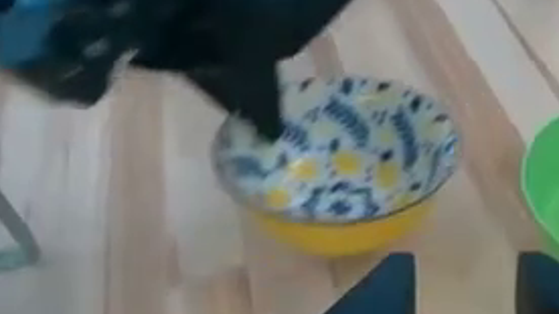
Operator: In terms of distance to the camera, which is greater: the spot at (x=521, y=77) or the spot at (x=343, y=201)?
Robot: The spot at (x=521, y=77)
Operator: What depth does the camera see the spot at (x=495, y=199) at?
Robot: Approximately 36.1 cm
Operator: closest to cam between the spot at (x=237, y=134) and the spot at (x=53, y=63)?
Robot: The spot at (x=53, y=63)
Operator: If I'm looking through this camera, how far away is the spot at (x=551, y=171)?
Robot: Approximately 33.6 cm
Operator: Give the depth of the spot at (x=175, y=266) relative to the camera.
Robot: Approximately 38.6 cm
